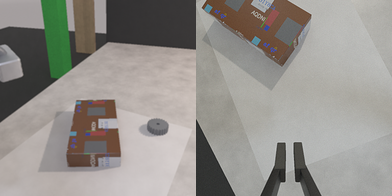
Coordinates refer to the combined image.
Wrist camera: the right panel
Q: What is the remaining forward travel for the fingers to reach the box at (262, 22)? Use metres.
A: Roughly 0.161 metres.
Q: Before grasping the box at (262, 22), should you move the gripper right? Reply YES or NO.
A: NO.
